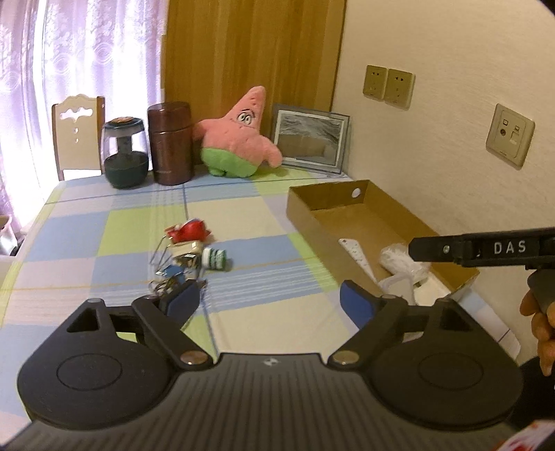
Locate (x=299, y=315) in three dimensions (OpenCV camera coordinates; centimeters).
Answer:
(3.9, 13.0, 33.5)

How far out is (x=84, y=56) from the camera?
91.8 centimetres

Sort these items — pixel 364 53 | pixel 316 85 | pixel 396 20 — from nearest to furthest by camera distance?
pixel 396 20 < pixel 364 53 < pixel 316 85

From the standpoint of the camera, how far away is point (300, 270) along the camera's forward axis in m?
0.409

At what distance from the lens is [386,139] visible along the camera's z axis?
57.7 centimetres

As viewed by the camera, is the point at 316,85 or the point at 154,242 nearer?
the point at 154,242

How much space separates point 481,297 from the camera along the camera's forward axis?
0.361 metres

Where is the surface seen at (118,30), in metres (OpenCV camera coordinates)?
(-0.833, -1.044, 0.948)

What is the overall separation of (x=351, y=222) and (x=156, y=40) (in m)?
1.370

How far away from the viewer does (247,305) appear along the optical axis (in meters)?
0.343

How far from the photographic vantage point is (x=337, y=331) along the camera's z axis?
1.039ft

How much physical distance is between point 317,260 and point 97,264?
37.8 centimetres

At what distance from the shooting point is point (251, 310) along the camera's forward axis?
0.337 metres

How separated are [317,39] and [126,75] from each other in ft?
3.600

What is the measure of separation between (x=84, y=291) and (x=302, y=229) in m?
0.392

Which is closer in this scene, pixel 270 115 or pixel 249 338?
pixel 249 338

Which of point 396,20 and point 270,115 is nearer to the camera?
point 396,20

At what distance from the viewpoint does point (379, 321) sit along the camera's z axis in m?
0.077

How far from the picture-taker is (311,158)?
0.720 m

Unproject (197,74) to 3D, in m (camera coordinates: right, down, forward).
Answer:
(-0.186, -0.372, 0.571)

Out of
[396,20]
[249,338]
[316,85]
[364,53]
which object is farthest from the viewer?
[316,85]

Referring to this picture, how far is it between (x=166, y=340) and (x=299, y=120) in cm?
71.0

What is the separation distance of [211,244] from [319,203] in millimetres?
245
